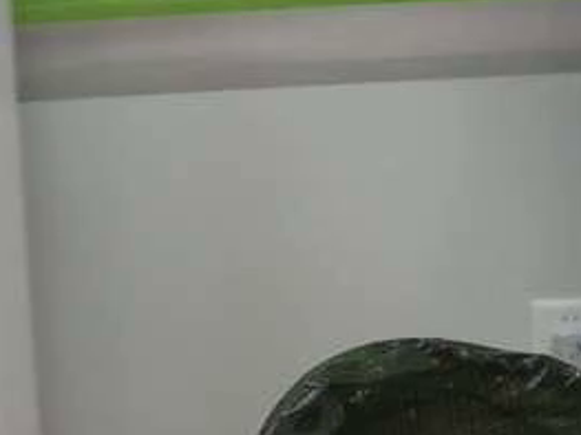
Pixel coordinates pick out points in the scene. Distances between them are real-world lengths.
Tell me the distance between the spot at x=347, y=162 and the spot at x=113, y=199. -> Roughly 0.27 metres
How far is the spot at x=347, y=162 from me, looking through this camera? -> Roughly 1.01 metres
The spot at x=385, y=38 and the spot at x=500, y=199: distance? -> Roughly 0.22 metres
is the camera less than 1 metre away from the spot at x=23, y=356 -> Yes
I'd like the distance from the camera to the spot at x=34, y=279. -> Roughly 0.98 metres
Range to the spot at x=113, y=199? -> Roughly 0.99 metres
